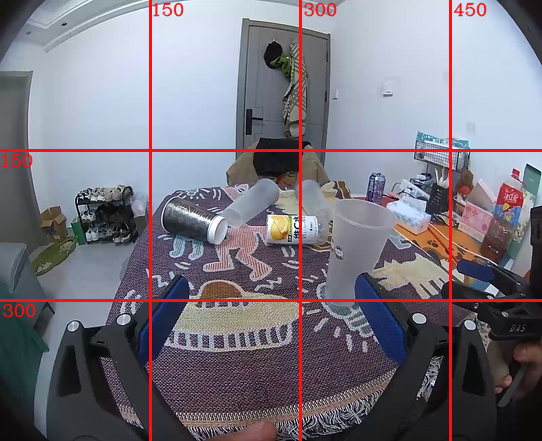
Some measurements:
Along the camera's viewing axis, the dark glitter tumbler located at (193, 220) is 40.8 centimeters out.
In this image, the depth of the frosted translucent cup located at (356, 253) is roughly 23.2 centimeters.
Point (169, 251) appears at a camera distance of 38.8 centimeters.
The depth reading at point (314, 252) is 42.2 centimeters.
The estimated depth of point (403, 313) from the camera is 6.9 centimeters.
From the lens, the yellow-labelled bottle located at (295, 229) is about 41.6 centimeters away.
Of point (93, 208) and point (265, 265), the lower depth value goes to point (265, 265).
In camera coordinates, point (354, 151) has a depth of 155.2 centimeters.
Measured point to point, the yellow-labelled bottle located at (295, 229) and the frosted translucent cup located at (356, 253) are 19.2 centimeters apart.
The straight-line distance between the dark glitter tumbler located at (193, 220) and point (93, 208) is 190.6 centimeters.
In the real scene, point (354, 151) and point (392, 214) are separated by 151.0 centimeters, point to point.
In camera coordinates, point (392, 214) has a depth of 23.9 centimeters.
